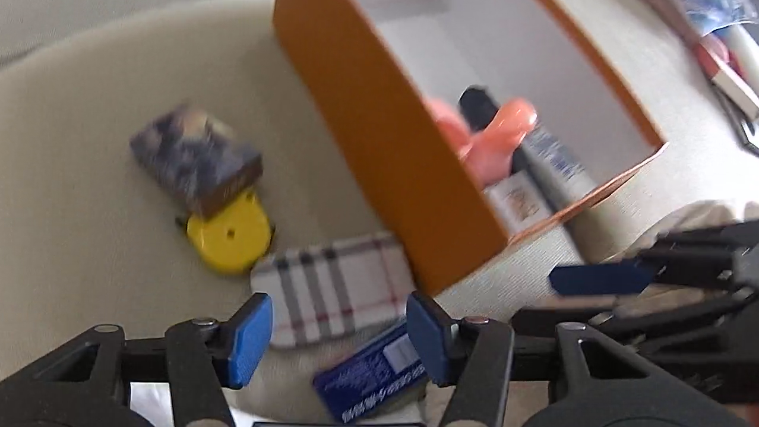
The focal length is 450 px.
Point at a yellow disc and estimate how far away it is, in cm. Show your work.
Location: (230, 240)
Edge pixels: (197, 252), (270, 221)
Apparent span = √((270 − 197)² + (252 − 221)²) = 79 px
Real span ≈ 5.3 cm
Distance = focal length × real span / apparent span = 450 × 5.3 / 79 = 30.2 cm
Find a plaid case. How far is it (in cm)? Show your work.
Location: (331, 287)
Edge pixels: (323, 245), (344, 335)
Apparent span = √((344 − 323)² + (335 − 245)²) = 92 px
Real span ≈ 6.1 cm
Distance = focal length × real span / apparent span = 450 × 6.1 / 92 = 29.8 cm
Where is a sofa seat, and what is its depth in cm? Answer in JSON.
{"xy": [40, 168], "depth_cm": 29.3}
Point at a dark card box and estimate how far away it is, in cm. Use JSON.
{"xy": [198, 157], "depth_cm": 28.9}
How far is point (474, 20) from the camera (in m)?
0.44
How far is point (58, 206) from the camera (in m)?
0.28
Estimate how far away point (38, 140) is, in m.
0.31
